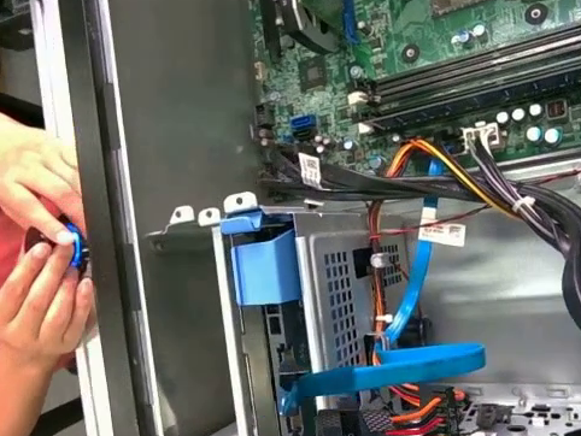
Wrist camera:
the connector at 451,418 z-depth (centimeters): 17.3
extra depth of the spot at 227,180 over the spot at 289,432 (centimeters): 11.5
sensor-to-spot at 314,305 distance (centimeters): 20.4
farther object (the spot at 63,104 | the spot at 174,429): spot at 63,104
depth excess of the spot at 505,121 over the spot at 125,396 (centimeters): 4.7
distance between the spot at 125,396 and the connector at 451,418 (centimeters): 14.7
